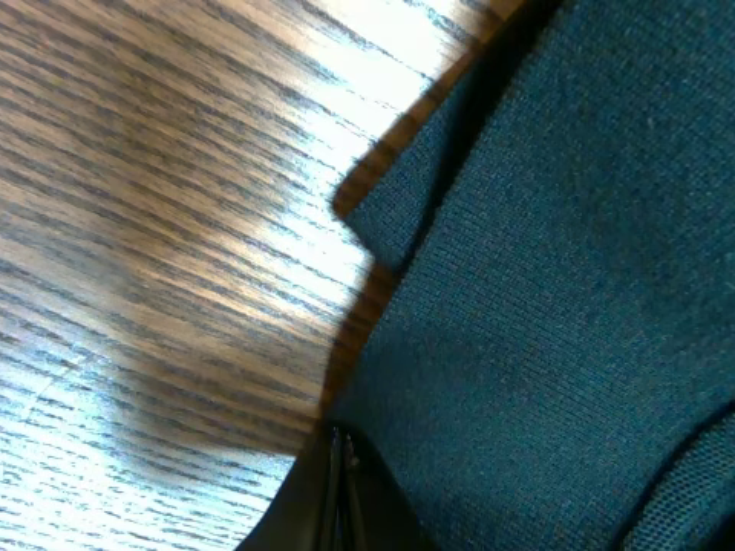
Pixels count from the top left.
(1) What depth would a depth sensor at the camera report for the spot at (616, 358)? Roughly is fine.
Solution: Close to 100mm.
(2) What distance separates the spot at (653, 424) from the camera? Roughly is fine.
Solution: Around 108mm.
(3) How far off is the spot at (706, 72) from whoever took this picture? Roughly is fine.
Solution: Maybe 79mm.
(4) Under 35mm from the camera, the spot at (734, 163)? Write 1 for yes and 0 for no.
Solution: 0
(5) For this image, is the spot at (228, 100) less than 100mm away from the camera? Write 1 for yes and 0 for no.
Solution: 1
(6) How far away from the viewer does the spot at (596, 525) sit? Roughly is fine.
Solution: Somewhere near 118mm.
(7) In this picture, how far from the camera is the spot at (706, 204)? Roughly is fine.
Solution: Roughly 87mm.
